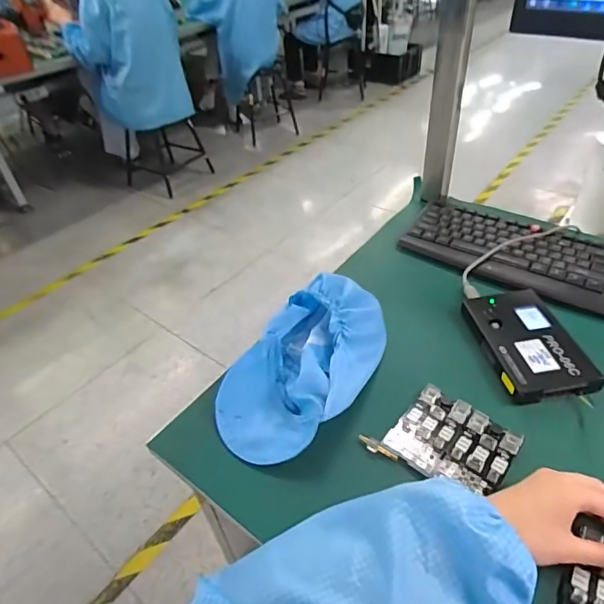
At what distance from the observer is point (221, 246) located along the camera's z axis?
78.95 inches

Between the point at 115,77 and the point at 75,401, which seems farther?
the point at 115,77

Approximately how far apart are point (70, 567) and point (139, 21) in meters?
1.97

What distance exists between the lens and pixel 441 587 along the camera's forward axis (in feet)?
1.12

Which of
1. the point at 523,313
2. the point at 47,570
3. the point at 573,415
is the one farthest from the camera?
the point at 47,570

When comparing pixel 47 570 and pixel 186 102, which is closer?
pixel 47 570

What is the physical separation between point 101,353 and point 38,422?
28.8 centimetres

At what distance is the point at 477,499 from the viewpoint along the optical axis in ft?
1.21

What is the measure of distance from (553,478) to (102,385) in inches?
57.63

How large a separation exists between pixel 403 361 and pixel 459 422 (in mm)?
99

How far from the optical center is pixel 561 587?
0.37 meters

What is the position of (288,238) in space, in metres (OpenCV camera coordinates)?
(-0.060, -0.296, 2.088)

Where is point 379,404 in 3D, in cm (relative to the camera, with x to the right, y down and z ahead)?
(8.8, 11.4, 50.9)

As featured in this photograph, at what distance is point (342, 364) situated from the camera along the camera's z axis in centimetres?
51.5

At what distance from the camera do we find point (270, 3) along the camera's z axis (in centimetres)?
228.6

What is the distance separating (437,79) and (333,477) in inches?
23.31

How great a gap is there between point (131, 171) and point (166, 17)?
751 mm

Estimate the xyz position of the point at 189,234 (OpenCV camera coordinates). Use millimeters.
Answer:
(-507, -306, 2042)

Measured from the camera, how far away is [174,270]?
1850 mm

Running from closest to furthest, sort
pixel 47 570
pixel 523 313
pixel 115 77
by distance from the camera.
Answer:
pixel 523 313
pixel 47 570
pixel 115 77

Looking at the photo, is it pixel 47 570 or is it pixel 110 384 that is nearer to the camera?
pixel 47 570

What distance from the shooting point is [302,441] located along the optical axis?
463 mm

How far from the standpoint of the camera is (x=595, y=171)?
1661mm
